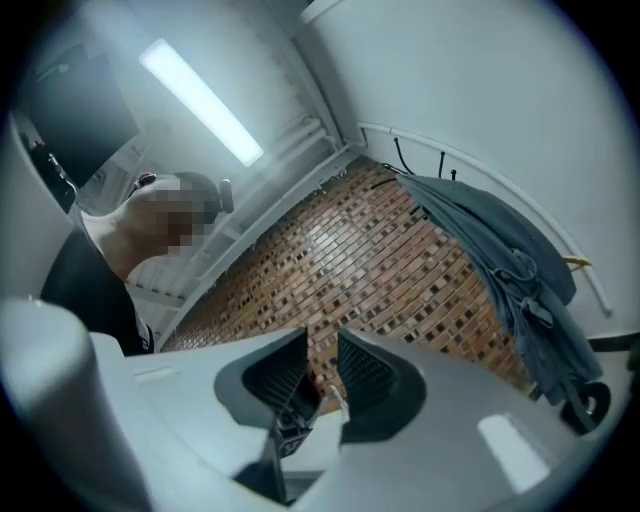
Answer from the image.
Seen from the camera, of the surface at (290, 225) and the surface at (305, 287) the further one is the surface at (290, 225).
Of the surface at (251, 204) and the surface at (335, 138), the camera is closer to the surface at (335, 138).
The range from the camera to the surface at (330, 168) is 5.1 ft.
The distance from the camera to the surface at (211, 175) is 4.2 ft.
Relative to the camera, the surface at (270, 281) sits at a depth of 4.2 ft.
